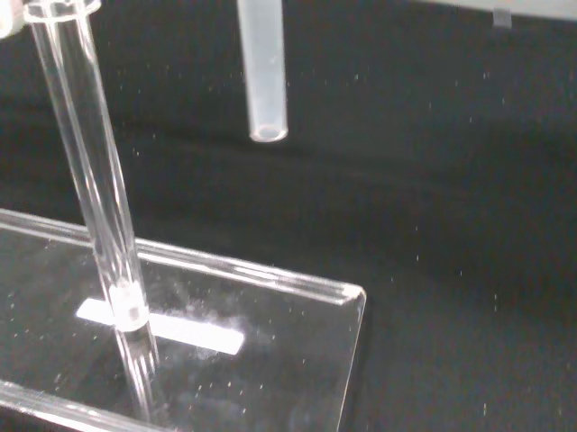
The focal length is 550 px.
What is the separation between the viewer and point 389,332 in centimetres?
25.4

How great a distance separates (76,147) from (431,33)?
42.6 cm

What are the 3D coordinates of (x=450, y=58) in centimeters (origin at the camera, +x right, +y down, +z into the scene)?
(13.9, -13.9, 48.5)

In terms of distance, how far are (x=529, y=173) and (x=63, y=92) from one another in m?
0.290

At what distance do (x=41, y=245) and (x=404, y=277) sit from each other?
0.615 feet

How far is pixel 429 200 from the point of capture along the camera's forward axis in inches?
13.04

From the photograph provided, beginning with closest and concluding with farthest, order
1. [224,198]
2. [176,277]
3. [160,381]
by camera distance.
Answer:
[160,381]
[176,277]
[224,198]

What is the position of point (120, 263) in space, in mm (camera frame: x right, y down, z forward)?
(-68, 19, 221)

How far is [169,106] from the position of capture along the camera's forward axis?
40.8 centimetres

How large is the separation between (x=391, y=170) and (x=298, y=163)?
0.196ft

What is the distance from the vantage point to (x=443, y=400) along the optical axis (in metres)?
0.228

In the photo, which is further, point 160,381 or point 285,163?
point 285,163

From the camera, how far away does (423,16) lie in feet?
1.832

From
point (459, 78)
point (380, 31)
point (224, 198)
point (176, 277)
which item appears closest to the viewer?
point (176, 277)

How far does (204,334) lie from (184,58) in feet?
0.984

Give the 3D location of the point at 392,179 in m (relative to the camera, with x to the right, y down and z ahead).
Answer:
(0.064, -0.024, 0.346)

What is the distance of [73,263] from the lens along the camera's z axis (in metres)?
0.277

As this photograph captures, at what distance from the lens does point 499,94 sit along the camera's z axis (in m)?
0.437

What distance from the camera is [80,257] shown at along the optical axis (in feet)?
0.920

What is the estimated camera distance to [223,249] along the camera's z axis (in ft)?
0.961

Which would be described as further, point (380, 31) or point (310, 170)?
point (380, 31)

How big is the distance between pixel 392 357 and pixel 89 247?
0.162 metres

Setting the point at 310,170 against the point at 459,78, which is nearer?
the point at 310,170
